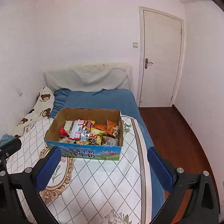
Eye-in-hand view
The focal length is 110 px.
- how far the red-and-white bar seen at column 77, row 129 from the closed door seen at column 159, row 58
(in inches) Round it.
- Approximately 72 inches.
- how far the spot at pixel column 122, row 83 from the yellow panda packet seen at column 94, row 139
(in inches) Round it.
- Approximately 58 inches.
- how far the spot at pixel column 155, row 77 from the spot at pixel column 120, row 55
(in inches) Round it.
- Approximately 31 inches.
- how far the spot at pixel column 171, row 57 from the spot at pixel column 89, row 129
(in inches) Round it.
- Approximately 76 inches.
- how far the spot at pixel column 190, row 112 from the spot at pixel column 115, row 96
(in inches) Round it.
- Approximately 57 inches.
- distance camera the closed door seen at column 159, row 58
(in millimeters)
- The closed door seen at column 159, row 58 sits about 1610 millimeters away.
